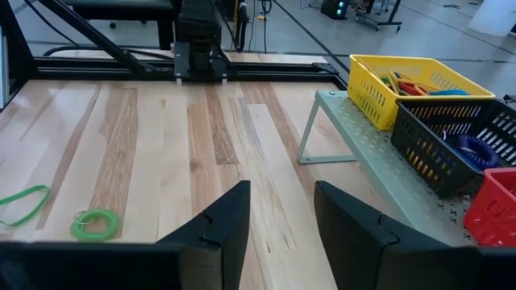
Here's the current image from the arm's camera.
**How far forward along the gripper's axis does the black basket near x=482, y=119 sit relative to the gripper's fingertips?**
Around 8.8 inches forward.

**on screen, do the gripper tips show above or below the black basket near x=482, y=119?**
The gripper tips appear below the black basket near x=482, y=119 in the frame.

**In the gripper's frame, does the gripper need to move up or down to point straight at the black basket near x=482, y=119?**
It's down.

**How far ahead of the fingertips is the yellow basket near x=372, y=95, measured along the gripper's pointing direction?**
9.2 inches along the approach axis.

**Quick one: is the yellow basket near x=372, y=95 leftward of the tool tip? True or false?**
False

